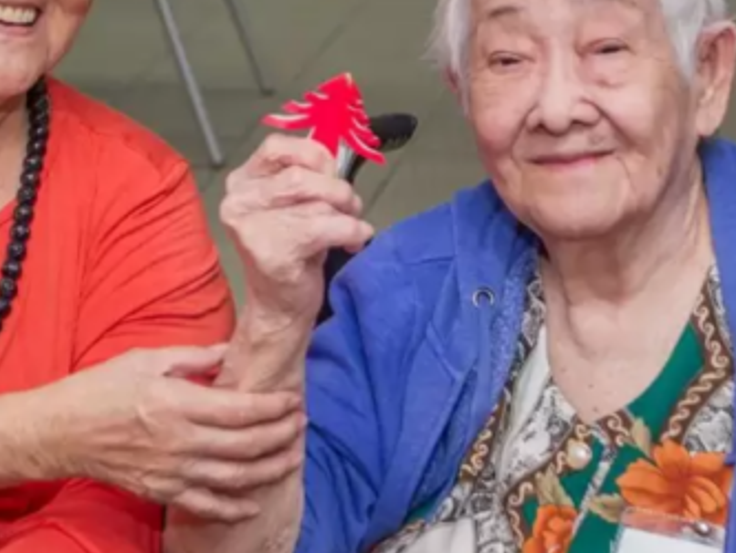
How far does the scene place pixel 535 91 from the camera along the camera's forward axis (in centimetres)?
158

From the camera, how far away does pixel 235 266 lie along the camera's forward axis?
3674 mm

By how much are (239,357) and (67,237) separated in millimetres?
332

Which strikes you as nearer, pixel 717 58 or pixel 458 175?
pixel 717 58

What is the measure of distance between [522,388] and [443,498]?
0.41ft

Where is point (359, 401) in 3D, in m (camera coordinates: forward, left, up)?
(1.67, 0.01, -0.12)

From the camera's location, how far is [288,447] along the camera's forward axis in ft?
5.02

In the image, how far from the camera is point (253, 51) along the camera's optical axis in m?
4.92

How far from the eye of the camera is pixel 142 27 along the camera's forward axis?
5.56 meters

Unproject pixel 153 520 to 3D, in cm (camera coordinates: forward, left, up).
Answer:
(172, 21, -24)

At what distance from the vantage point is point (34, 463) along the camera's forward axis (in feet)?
5.11

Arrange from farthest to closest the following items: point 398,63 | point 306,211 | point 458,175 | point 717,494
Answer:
point 398,63 > point 458,175 > point 717,494 > point 306,211

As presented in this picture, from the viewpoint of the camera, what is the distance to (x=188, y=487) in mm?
1535

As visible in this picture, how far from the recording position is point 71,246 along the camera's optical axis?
1728mm

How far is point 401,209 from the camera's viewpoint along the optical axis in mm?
4090

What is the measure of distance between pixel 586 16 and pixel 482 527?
463 millimetres

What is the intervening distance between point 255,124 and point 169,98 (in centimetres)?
36

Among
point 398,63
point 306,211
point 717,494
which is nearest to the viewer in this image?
point 306,211

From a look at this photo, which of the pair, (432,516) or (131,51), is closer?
(432,516)

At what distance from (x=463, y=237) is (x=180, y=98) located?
3.28 meters

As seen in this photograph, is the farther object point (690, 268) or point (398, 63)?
point (398, 63)

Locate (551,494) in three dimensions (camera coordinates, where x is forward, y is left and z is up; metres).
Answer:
(1.61, -0.16, -0.19)

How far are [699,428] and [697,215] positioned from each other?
212mm
